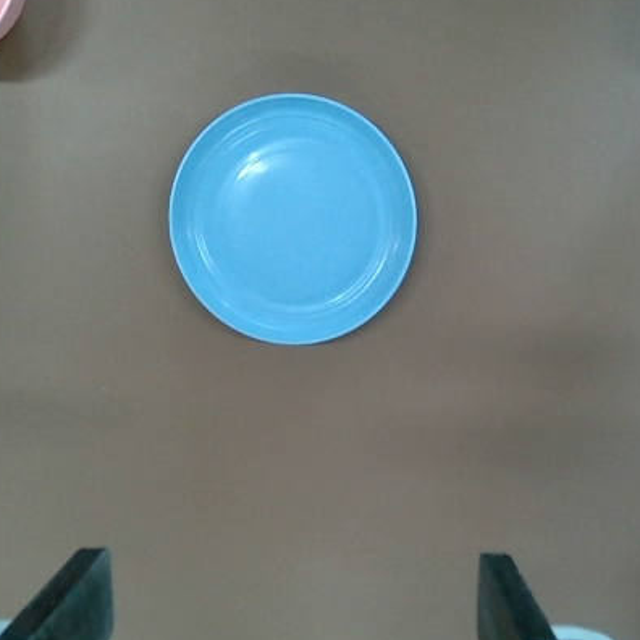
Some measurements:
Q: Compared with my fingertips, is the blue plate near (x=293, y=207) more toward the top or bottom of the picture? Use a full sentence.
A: The blue plate near (x=293, y=207) is nearer the top of the picture than the fingertips.
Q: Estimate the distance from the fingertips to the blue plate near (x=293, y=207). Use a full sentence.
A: From the end effector fingertips to the blue plate near (x=293, y=207) it is 39.5 cm.
